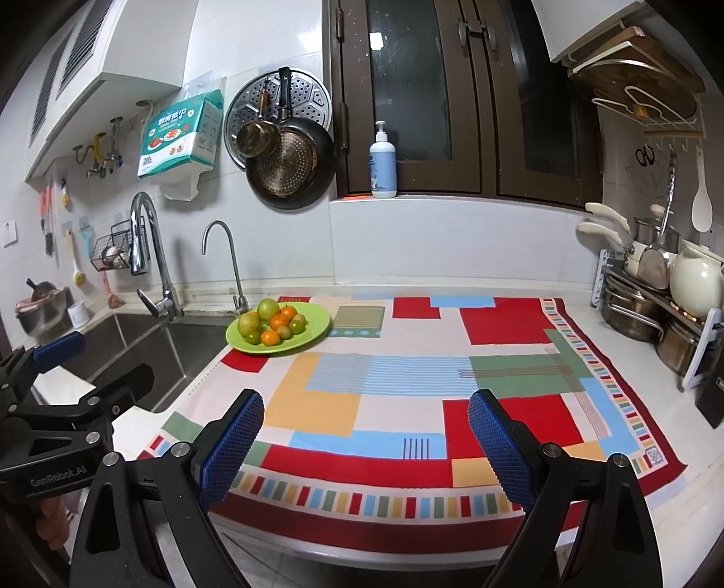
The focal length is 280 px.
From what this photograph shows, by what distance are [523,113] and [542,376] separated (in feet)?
2.086

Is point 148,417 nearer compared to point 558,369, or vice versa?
point 148,417

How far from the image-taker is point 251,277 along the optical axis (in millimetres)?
714

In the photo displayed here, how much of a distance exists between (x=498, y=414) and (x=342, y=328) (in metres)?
0.483

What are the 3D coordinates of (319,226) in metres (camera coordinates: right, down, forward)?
(-0.111, -0.200, 0.635)

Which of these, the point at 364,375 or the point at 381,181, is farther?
the point at 381,181

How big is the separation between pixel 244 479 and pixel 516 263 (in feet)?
2.249

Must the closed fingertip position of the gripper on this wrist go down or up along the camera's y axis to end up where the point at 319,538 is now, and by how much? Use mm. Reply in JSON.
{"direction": "down", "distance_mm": 169}

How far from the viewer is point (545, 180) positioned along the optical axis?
55.7cm

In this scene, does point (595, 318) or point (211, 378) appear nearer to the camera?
point (211, 378)

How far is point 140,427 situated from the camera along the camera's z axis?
0.917 ft

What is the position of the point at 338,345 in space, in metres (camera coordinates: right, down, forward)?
(-0.049, 0.063, 0.500)

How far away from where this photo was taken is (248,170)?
558mm

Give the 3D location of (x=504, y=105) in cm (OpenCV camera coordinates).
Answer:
(34.8, -51.6, 49.2)

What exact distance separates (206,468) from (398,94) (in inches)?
30.04

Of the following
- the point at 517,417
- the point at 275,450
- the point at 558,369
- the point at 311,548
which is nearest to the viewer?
the point at 311,548

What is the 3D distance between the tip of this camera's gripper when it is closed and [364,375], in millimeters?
294

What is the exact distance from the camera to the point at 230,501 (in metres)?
0.214

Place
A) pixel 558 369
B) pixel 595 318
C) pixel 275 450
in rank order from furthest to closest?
1. pixel 595 318
2. pixel 558 369
3. pixel 275 450

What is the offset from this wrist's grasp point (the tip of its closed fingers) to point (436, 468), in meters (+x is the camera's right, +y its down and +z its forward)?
(0.074, 0.132, 0.127)

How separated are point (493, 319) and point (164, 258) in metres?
0.860

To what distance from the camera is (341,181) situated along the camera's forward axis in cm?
64.2

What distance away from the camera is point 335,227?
2.069ft

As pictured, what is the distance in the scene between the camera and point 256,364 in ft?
1.466

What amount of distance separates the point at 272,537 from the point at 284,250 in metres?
0.617

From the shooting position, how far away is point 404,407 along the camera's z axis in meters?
0.349

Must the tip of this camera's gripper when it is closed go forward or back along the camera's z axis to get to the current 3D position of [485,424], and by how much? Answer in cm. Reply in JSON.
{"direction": "back", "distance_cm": 3.6}
